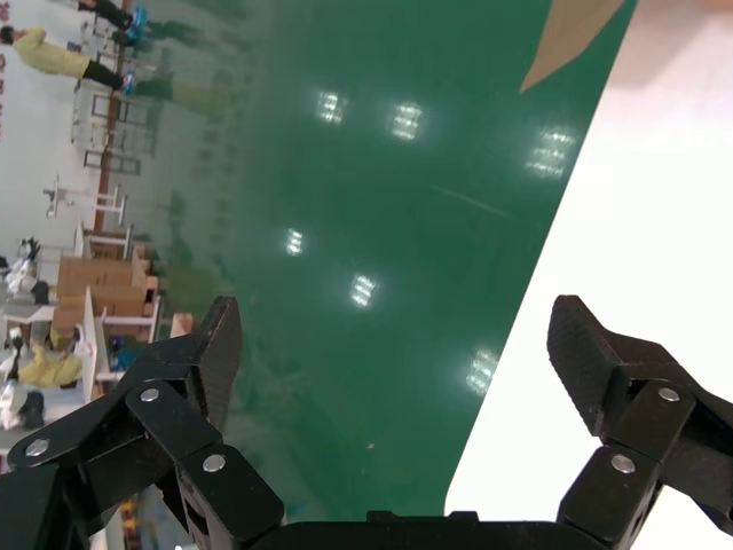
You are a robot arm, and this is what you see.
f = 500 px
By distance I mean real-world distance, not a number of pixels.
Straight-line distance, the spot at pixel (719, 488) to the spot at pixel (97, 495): 4.9 inches.
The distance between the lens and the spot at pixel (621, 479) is 3.2 inches.
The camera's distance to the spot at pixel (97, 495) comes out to 3.9 inches.
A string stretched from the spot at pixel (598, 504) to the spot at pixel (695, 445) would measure 1.5 inches.
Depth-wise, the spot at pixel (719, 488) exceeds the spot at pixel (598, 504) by 0.9 inches.
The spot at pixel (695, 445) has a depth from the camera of 3.9 inches.
